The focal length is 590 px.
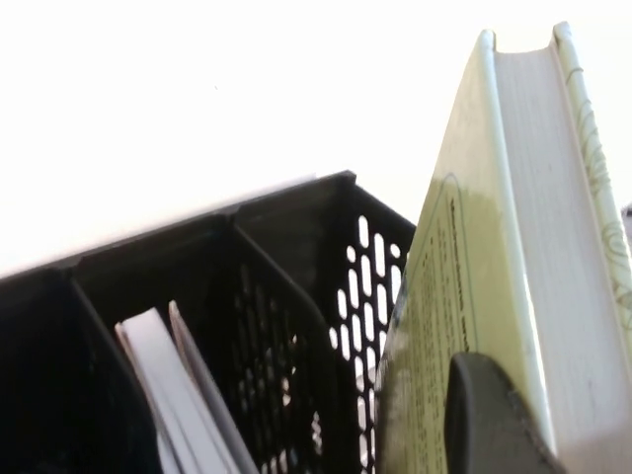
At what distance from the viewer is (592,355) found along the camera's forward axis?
10.2 cm

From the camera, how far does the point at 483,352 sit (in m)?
0.13

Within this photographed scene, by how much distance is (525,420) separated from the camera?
0.08 m

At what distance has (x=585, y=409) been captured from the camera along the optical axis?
92 millimetres

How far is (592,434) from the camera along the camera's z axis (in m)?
0.09
